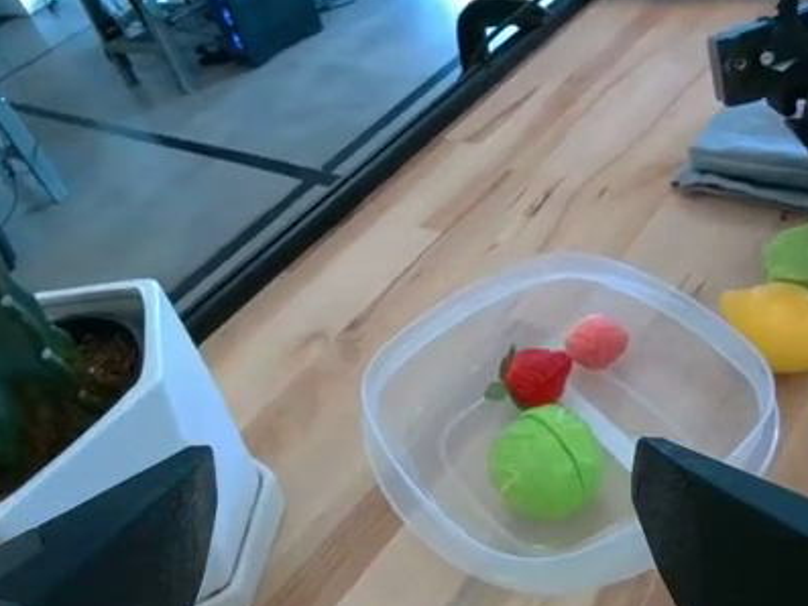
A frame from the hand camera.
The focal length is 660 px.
Query: In standard pixel coordinates, does the lemon have a smaller x-coordinate than the green ball?
Result: no
Query: To slide the small red strawberry near (532, 369) to the horizontal centre of the photo, which way should it move, right or left?
Result: left
Query: Say someone nudges the lemon straight away from the middle of the picture. Would it slide right or left?
Result: right
Query: Panning which way, right or left, would carry the green ball out of view before it ever reaches the centre?
Result: left
Query: If the gripper slid straight sideways into the pink toy, which side of the pink toy, as the camera sees it, would not take the hit, right or left?
Result: right
